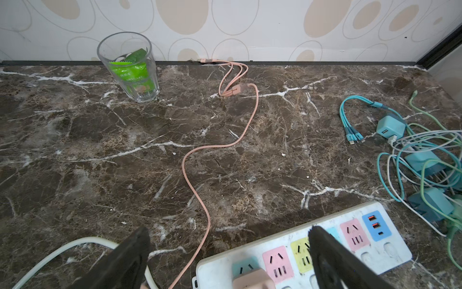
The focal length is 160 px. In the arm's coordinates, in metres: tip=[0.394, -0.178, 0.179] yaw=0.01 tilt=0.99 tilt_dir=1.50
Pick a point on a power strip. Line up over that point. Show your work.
Power strip: pixel (390, 252)
Where the gripper would land: (216, 240)
Error right in the image ≈ 0.247 m
Error up in the image ≈ -0.016 m
Image right, in the arm's axes = (cos(yaw), sin(yaw)) = (cos(0.01), sin(0.01)) = (1.000, 0.010)
Image up, in the arm's axes = (-sin(yaw), cos(yaw)) = (-0.010, 1.000)
Move = error right × image right + error up × image up = 0.247 × (1.000, 0.010) + (-0.016) × (-0.010, 1.000) = (0.247, -0.014) m
New position = tip + move = (0.394, -0.178) + (0.247, -0.014) = (0.641, -0.192) m
Length of the move = √(0.247² + (-0.014)²) = 0.247 m
Already lined up (within 0.02 m)? 0.247 ≥ 0.02, so no
